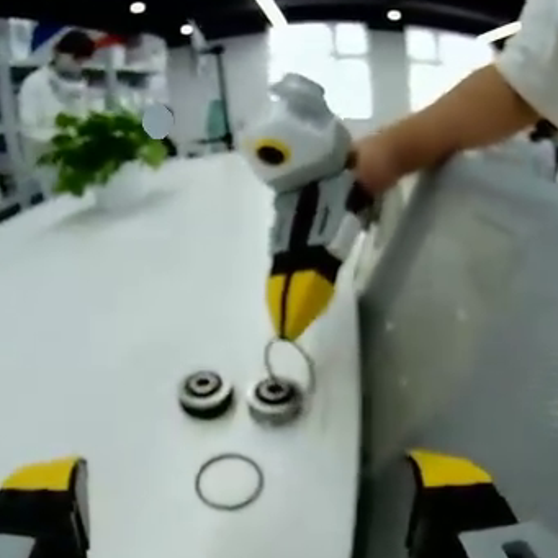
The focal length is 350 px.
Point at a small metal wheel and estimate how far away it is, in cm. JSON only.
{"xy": [205, 395], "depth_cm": 25.5}
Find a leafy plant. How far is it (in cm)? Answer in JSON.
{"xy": [97, 143], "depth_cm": 75.8}
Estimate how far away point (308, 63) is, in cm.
401.3
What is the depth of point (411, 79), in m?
3.699
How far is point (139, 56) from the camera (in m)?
3.304
